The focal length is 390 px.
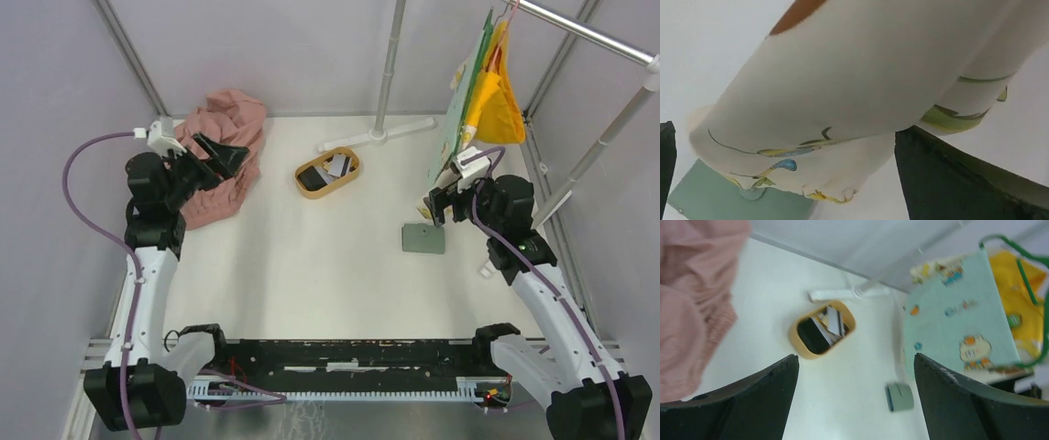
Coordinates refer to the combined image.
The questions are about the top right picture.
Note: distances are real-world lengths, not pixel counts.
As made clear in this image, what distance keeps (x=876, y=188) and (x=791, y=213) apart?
8.9 centimetres

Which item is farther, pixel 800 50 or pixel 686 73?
pixel 686 73

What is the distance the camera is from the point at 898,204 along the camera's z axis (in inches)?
15.04

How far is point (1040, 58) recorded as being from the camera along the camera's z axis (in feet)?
1.612

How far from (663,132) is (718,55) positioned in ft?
0.881

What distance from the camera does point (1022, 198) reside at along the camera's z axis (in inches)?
3.31

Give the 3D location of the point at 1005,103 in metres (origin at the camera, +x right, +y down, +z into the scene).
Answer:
(0.162, -0.009, 0.457)

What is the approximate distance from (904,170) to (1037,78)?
391 millimetres

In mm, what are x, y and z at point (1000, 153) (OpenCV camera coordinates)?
(148, 44, 434)

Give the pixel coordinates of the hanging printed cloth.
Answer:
(911,22)

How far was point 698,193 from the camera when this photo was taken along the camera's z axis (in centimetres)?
32.0

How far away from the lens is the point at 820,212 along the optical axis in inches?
14.08

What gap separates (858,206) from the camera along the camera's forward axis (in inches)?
14.56

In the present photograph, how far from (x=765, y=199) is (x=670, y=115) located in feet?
0.397

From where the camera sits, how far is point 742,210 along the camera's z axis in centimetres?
32.4

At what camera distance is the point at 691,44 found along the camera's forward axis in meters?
0.370

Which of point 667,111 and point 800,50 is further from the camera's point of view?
point 667,111

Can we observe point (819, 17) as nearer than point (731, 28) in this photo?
Yes
